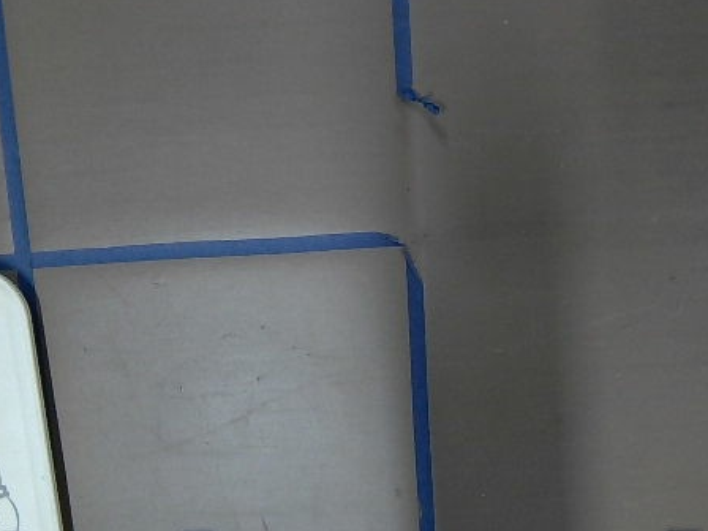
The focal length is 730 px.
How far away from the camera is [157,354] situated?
466mm

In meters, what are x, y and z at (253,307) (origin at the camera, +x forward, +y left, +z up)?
(0.460, 0.062, -0.026)

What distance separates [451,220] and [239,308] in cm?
14.3

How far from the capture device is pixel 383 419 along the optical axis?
1.523ft

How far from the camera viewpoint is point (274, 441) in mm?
469

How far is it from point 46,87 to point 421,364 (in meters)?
0.282

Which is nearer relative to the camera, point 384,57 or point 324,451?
point 384,57

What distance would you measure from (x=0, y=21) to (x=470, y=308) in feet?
1.083

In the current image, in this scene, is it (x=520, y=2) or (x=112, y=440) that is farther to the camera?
(x=112, y=440)

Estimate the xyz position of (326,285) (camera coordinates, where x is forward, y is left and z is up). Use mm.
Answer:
(457, 17, -12)

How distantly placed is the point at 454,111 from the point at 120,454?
301 mm

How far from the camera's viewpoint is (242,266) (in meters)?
0.458

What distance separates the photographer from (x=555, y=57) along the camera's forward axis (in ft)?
1.427

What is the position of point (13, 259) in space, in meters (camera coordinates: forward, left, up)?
(0.464, 0.210, 0.003)

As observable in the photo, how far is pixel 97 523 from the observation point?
18.92 inches

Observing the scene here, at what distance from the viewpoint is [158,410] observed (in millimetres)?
470

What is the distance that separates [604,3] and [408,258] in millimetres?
190

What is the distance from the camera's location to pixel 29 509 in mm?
479

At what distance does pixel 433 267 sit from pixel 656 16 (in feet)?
0.653

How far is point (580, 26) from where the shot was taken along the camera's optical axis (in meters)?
0.432

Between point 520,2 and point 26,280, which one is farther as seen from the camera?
point 26,280
